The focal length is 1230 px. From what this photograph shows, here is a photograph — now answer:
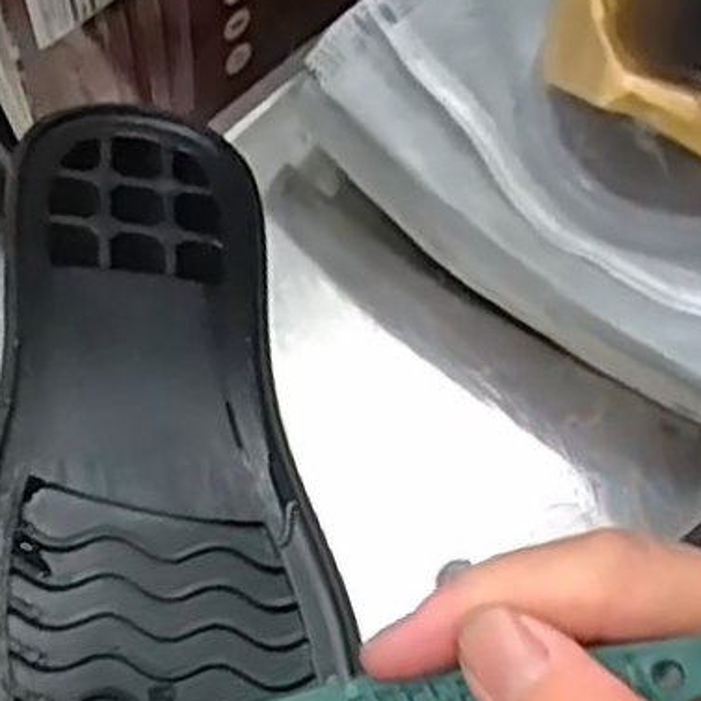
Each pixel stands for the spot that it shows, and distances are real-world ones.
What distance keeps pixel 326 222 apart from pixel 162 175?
14.0cm

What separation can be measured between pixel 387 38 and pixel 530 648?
0.262 m

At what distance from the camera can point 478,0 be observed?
440mm

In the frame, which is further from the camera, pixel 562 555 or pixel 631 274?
pixel 631 274

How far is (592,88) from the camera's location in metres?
0.381

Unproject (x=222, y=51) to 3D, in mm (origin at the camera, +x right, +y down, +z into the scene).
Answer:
(-45, -101, 443)

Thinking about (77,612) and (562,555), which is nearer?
(562,555)

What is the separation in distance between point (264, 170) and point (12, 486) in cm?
24.4

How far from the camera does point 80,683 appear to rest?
0.250m

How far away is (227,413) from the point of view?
0.971 ft

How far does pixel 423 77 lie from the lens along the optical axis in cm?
41.5

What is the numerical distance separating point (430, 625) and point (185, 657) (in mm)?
79

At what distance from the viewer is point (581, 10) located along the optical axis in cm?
39.0

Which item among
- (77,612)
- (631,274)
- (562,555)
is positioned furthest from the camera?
(631,274)

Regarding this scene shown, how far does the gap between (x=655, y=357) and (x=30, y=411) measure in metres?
0.201

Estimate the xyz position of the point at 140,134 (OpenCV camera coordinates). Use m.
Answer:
(-0.060, -0.060, 0.355)

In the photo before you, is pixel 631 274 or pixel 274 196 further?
pixel 274 196

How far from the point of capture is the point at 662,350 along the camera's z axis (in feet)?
1.285

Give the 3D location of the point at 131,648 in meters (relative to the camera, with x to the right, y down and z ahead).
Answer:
(-0.048, 0.064, 0.258)

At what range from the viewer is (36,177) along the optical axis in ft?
1.074

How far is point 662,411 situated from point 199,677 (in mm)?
227

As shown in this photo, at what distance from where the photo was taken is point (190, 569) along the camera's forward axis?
0.273 m

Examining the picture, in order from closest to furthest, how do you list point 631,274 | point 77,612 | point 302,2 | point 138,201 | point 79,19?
1. point 77,612
2. point 138,201
3. point 79,19
4. point 631,274
5. point 302,2
